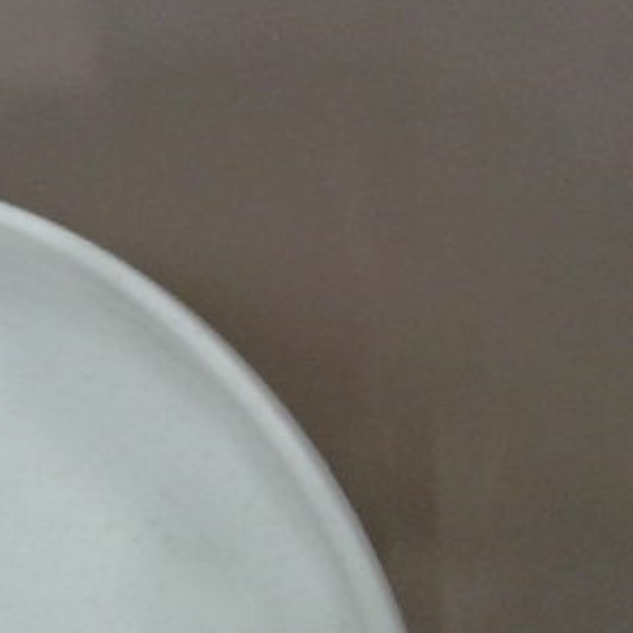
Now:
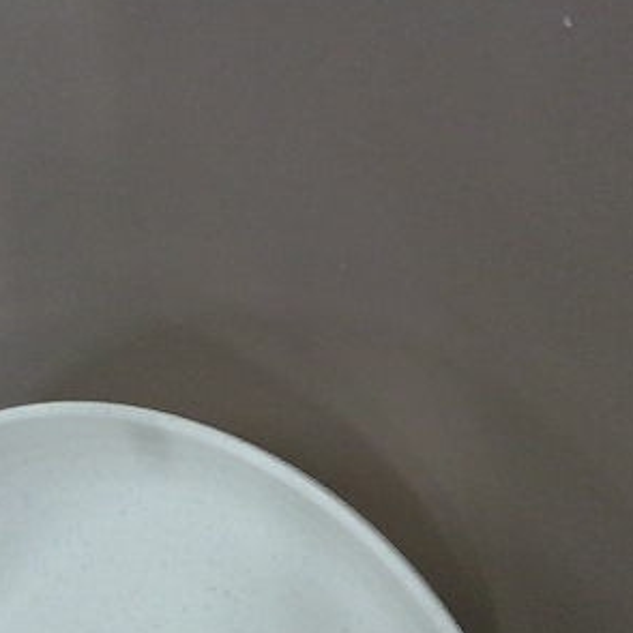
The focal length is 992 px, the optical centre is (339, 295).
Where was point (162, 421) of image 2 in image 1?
[38, 224]
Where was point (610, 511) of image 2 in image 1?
[586, 356]
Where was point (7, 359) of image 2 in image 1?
out of view
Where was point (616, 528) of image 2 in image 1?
[592, 377]
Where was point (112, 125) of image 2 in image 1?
out of view
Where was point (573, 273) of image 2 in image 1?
[561, 52]
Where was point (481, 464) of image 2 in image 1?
[432, 295]
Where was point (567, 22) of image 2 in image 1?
out of view
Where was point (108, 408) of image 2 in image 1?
out of view
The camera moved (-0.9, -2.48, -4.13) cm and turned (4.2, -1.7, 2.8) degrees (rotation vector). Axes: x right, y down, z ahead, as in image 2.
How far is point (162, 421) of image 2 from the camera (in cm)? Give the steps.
In image 1: (38, 224)
Lens distortion: small
Corrected for the turn = (38, 224) rotated by (-4.2, 1.7, -2.8) degrees = (69, 311)
Parallax in y = 311 − 421 = -110 px
Pixels from centre = 311 − 295 = 16 px
Depth = (focal length × move down − pixels from centre × move ahead) / parallax = (992 × (-2.48) − 16 × (-4.13)) / (-110) = (-2460.16 − (-66.08)) / (-110) = -2394.08 / (-110) = 21.8 cm
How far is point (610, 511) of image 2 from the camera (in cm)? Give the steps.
In image 1: (586, 356)
Lens distortion: small
Corrected for the turn = (586, 356) rotated by (-4.2, 1.7, -2.8) degrees = (624, 417)
Parallax in y = 417 − 511 = -94 px
Pixels from centre = 417 − 295 = 122 px
Depth = (focal length × move down − pixels from centre × move ahead) / parallax = (992 × (-2.48) − 122 × (-4.13)) / (-94) = (-2460.16 − (-503.86)) / (-94) = -1956.3 / (-94) = 20.8 cm
